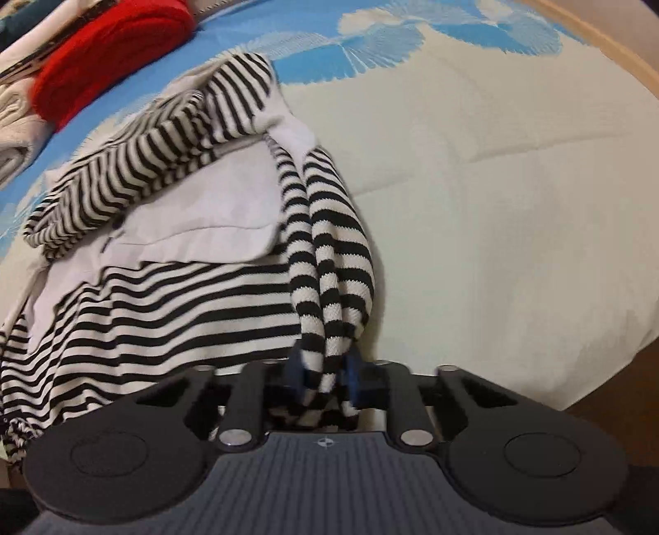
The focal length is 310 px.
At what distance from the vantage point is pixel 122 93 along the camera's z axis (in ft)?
1.85

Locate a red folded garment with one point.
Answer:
(111, 54)

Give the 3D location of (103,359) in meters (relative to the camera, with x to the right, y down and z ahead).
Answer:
(-0.186, 0.068, 0.194)

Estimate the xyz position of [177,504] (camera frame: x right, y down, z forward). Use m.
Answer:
(-0.025, 0.038, 0.036)

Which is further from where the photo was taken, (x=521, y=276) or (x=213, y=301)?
(x=213, y=301)

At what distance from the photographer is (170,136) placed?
25.1 cm

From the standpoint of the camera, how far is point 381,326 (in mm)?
183

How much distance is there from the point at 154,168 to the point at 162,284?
130mm

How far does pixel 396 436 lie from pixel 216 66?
0.48 metres

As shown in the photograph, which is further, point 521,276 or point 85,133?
point 85,133

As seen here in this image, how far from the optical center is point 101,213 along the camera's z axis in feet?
0.86

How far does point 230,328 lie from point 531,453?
0.18 m

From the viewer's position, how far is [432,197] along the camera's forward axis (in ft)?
0.71

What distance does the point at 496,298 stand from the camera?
0.17m

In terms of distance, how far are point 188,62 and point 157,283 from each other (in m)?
0.59

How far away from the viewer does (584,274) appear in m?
0.16

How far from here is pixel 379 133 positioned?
0.26 metres

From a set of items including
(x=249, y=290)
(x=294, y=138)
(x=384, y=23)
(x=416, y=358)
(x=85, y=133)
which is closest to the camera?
(x=416, y=358)
